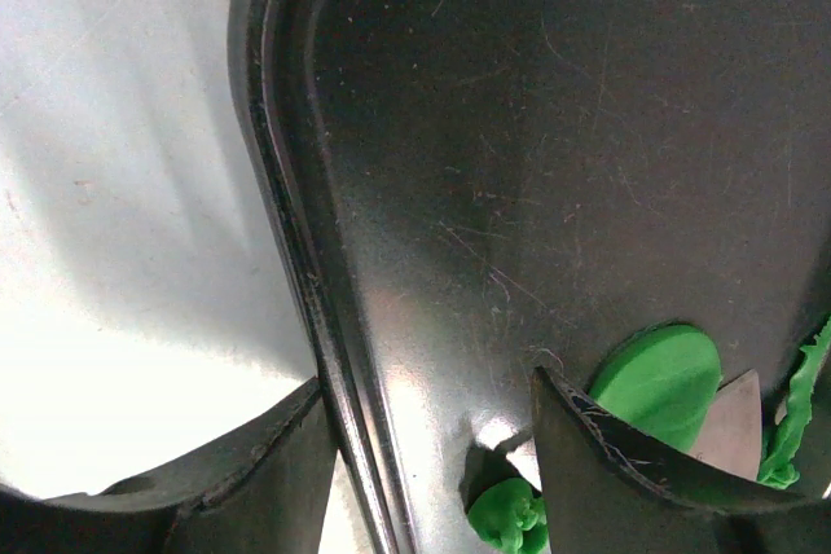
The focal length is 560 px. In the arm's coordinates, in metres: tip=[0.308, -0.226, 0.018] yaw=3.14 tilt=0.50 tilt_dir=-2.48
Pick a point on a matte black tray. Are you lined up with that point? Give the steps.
Matte black tray: at (566, 174)
Where the gripper would land: (421, 359)
Error right in the image ≈ 0.041 m
Error up in the image ≈ 0.047 m
Image right, in the arm's axes = (cos(yaw), sin(yaw)) = (cos(3.14), sin(3.14)) = (-1.000, 0.002)
Image up, in the arm's axes = (-sin(yaw), cos(yaw)) = (-0.002, -1.000)
Move = error right · image right + error up · image up = 0.041 · (-1.000, 0.002) + 0.047 · (-0.002, -1.000) = (-0.041, -0.047) m
Target = tip + move = (0.308, -0.226) + (-0.041, -0.047) = (0.267, -0.273) m
Length of the move = √((-0.041)² + (-0.047)²) = 0.062 m
Lined up (within 0.02 m)? 0.062 ≥ 0.02, so no
